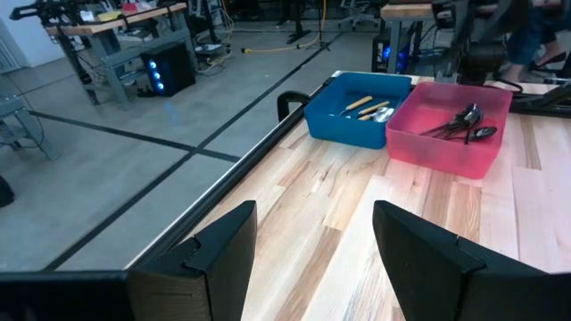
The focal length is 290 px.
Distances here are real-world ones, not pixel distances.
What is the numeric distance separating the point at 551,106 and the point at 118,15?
3502mm

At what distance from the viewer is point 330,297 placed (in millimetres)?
352

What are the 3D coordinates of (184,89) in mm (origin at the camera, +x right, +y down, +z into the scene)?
(-1227, -867, 3391)

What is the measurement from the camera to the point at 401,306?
8.6 cm

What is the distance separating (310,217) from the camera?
463 mm

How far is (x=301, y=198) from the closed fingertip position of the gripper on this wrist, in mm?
393

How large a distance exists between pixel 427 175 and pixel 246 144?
1.824m

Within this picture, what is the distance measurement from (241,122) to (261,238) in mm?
2194

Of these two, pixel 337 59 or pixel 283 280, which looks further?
pixel 337 59

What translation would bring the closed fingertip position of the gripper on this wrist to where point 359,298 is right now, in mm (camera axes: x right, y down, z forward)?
(75, 144, 237)

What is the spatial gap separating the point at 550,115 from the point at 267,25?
217.42 inches

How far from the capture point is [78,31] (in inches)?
108.86

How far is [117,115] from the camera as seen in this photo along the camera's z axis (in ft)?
9.908

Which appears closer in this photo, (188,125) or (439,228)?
(439,228)

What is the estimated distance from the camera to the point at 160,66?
3.123 m

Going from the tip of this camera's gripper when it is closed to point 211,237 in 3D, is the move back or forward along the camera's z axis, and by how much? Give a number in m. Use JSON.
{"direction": "back", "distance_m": 0.035}

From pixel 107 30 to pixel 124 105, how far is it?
766 mm

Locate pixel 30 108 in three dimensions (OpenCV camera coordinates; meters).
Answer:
(-3.161, -0.673, 3.504)

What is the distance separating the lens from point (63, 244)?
64.05 inches

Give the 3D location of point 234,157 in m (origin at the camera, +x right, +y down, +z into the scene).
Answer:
(-0.397, -0.043, 2.117)

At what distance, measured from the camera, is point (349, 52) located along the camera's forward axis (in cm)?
373.2

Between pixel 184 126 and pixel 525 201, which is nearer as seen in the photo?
pixel 525 201

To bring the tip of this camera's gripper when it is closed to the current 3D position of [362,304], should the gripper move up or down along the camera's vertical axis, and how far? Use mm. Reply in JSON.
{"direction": "down", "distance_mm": 148}

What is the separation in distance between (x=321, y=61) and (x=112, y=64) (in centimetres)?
232.5

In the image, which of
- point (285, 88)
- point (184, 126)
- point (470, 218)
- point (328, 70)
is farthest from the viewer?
point (328, 70)

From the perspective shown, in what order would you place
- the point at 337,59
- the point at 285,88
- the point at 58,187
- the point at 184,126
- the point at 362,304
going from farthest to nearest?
the point at 337,59, the point at 285,88, the point at 184,126, the point at 58,187, the point at 362,304

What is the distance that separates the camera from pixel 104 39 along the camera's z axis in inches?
116.40
